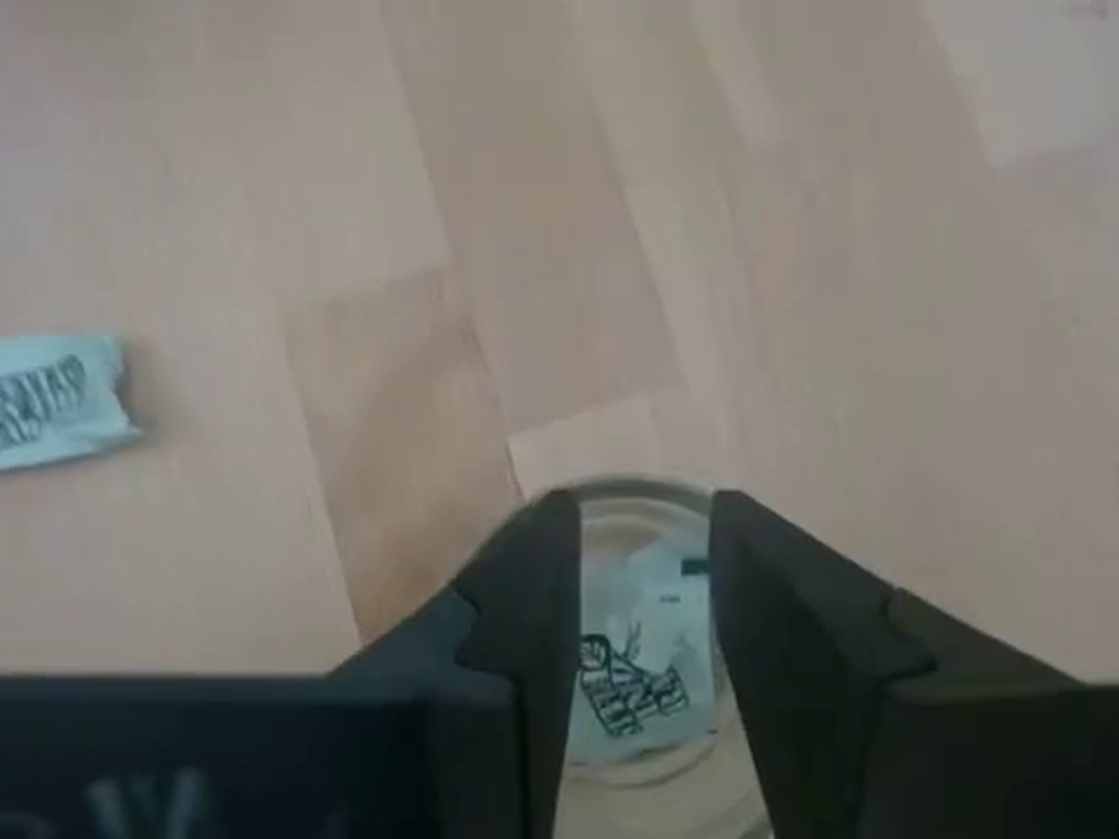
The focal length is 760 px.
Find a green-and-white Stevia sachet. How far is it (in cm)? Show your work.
Pixel: (22, 409)
Edges: (17, 340), (30, 465)
Size in pixels = √((30 - 17)² + (465 - 340)²) = 126 px
Actual size ≈ 3.4 cm
Distance from the camera = focal length · actual size / size in pixels = 760 · 3.4 / 126 = 20.5 cm
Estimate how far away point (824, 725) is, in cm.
7.3
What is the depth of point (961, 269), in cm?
19.3
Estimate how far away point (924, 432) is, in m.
0.186
